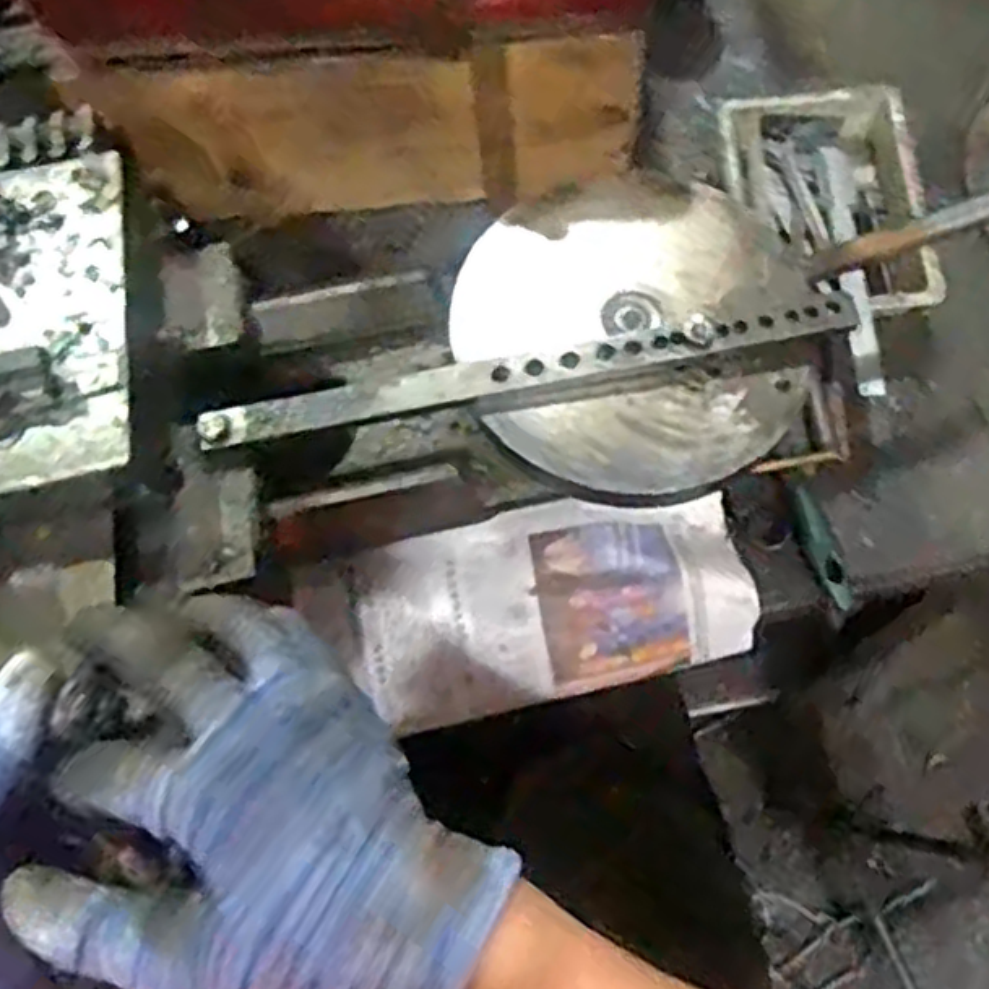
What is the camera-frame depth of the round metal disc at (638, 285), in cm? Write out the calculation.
Opposite edges: (451, 294), (808, 294)
Real span across the view ~ 19.0 cm
Apparent span = 808 - 451 = 357 px
Focal length ~ 1010 px
Depth = focal length * real span / apparent span = 1010 * 19.0 / 357 = 53.8 cm
